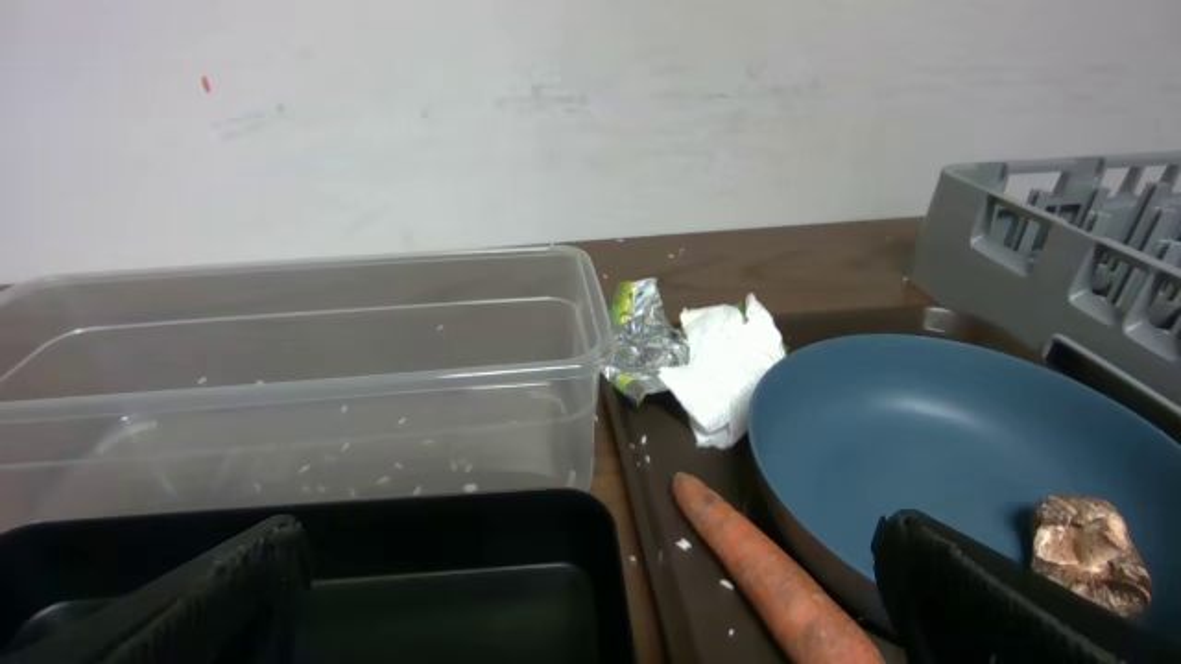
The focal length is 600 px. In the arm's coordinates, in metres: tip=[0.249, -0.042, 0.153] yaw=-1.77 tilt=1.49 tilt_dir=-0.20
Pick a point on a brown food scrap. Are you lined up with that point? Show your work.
Brown food scrap: at (1084, 550)
Spot straight below the gripper: below the image
Error right in the image ≈ 0.219 m
Error up in the image ≈ 0.112 m
Image right, in the arm's axes = (cos(yaw), sin(yaw)) = (cos(-1.77), sin(-1.77)) = (-0.198, -0.980)
Image up, in the arm's axes = (-sin(yaw), cos(yaw)) = (0.980, -0.198)
Move = error right × image right + error up × image up = 0.219 × (-0.198, -0.980) + 0.112 × (0.980, -0.198) = (0.066, -0.237) m
Goal = tip + move = (0.249, -0.042) + (0.066, -0.237) = (0.315, -0.279) m
Length of the move = √(0.066² + (-0.237)²) = 0.246 m
Lined up (within 0.02 m)? 0.246 ≥ 0.02, so no
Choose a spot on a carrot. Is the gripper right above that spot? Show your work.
Carrot: at (818, 635)
Spot straight below the gripper: below the image
Error right in the image ≈ 0.087 m
Error up in the image ≈ 0.070 m
Image right, in the arm's axes = (cos(yaw), sin(yaw)) = (cos(-1.77), sin(-1.77)) = (-0.198, -0.980)
Image up, in the arm's axes = (-sin(yaw), cos(yaw)) = (0.980, -0.198)
Move = error right × image right + error up × image up = 0.087 × (-0.198, -0.980) + 0.070 × (0.980, -0.198) = (0.051, -0.099) m
Goal = tip + move = (0.249, -0.042) + (0.051, -0.099) = (0.300, -0.141) m
Length of the move = √(0.051² + (-0.099)²) = 0.111 m
Lined up (within 0.02 m)? 0.111 ≥ 0.02, so no
